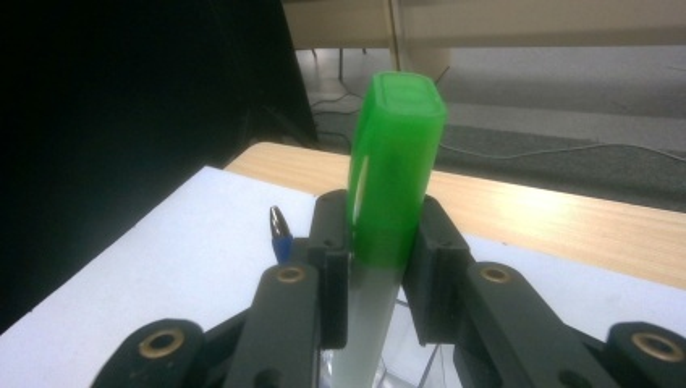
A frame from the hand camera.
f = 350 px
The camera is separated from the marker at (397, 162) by seven centimetres.
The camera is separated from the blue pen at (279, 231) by eighteen centimetres.
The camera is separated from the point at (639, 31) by one hundred thirteen centimetres.
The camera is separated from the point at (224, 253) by thirty-six centimetres.
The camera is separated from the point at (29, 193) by seventy-four centimetres.
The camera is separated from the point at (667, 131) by one hundred thirty-one centimetres.
